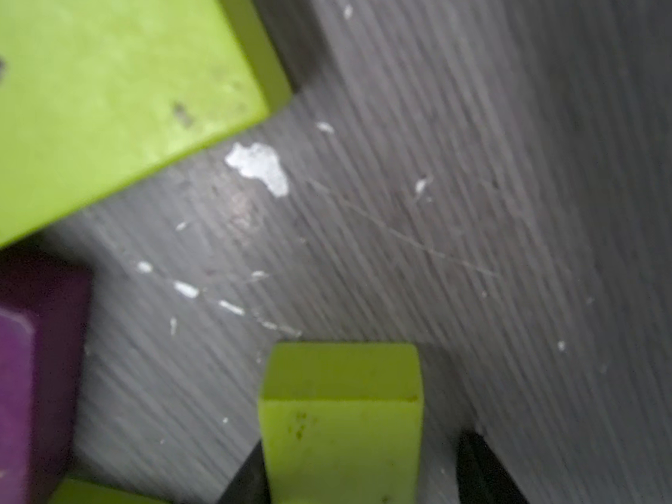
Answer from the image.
In the wrist view, how should the gripper be shifted to sit in line with the lime green block at <339, 402>? -> Move the gripper 0.7 centimeters left and 3.1 centimeters up.
